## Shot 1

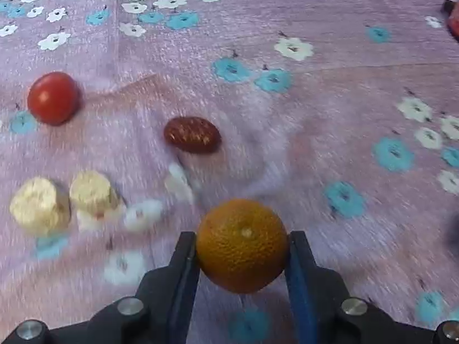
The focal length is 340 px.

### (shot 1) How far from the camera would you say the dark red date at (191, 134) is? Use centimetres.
17.4 centimeters.

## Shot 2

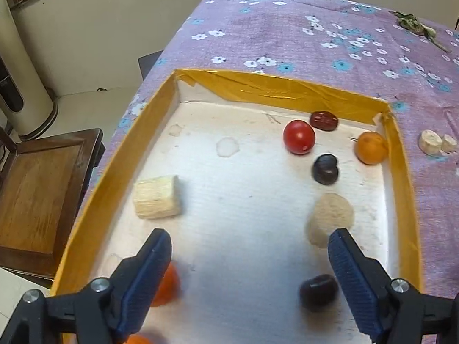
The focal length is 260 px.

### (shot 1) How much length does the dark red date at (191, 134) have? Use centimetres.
Around 3.0 centimeters long.

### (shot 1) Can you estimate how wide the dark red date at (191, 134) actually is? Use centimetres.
I'd estimate 2.0 centimeters.

